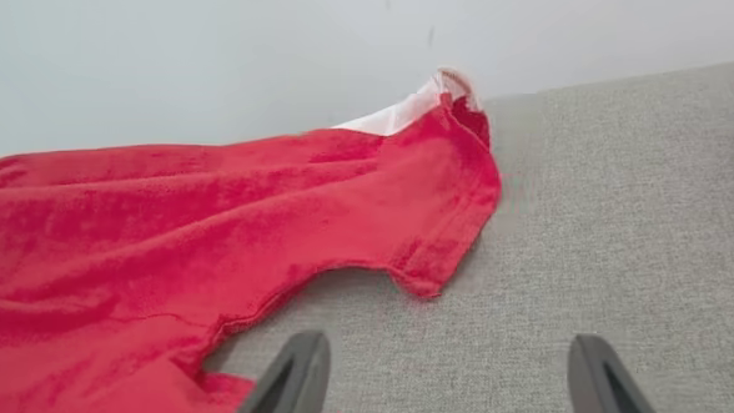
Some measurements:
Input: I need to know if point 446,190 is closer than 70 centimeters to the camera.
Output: yep
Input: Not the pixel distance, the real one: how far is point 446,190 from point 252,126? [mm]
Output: 463 millimeters or so.
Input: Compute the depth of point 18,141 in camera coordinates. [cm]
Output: Somewhere near 81.6 centimeters.
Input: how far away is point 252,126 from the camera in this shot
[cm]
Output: Roughly 71.6 centimeters.
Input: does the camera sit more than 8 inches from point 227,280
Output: yep
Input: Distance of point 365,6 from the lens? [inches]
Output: Point 365,6 sits about 24.4 inches away.
